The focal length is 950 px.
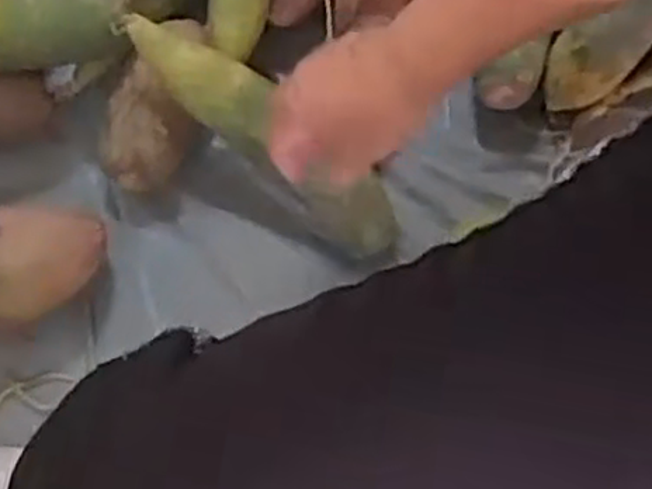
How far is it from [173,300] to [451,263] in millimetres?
407

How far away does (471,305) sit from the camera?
0.319 m

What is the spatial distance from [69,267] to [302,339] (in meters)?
0.369

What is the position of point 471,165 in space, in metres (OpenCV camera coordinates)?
(0.110, -0.062, 0.735)

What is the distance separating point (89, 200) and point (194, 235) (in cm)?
8.9

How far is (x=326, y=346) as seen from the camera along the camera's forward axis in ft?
0.990

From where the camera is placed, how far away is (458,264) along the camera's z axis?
1.101 feet

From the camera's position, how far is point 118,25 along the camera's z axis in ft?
2.100

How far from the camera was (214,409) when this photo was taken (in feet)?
0.915

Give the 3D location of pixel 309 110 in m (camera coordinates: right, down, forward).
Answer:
(-0.009, -0.075, 0.523)

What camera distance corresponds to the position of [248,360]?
0.294 meters

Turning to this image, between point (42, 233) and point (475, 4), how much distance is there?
0.342 metres

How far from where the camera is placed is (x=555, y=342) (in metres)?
0.316

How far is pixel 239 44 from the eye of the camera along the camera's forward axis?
67.9 centimetres

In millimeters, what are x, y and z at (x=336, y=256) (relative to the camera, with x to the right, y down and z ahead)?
(7, 8, 718)

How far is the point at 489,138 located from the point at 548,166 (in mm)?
48

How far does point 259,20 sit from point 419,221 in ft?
0.636

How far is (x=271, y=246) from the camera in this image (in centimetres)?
71.8
